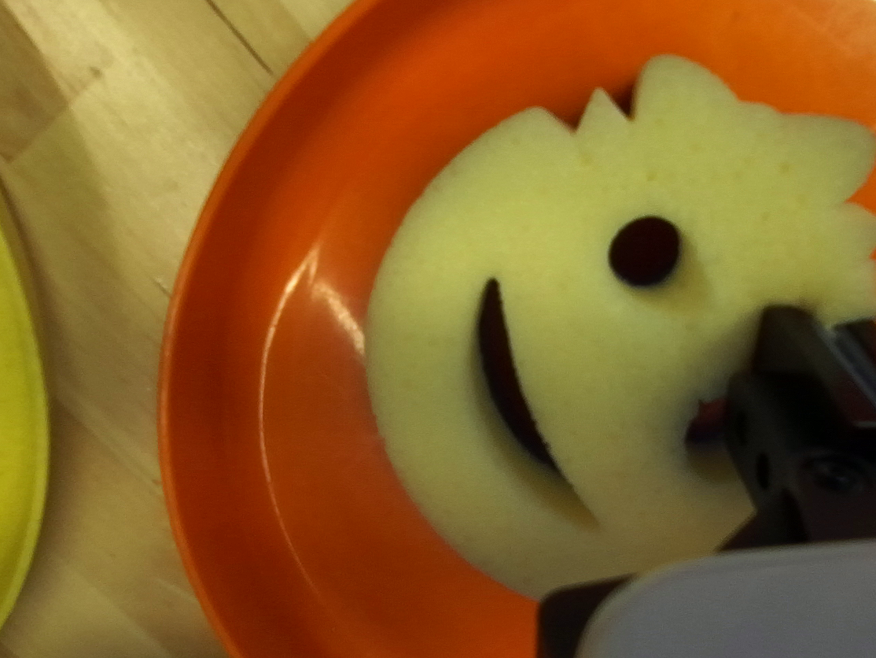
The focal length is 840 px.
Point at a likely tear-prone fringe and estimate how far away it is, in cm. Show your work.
Location: (807, 153)
Endpoints: (457, 549), (750, 102)
Span in the image = √((750 - 457)² + (549 - 102)²) = 534 px
Physical span ≈ 10.3 cm
Distance from the camera = focal length · physical span / span in the image = 840 · 10.3 / 534 = 16.2 cm
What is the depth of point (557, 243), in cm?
15.6
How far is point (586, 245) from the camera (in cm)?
15.6
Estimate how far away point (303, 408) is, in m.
0.21
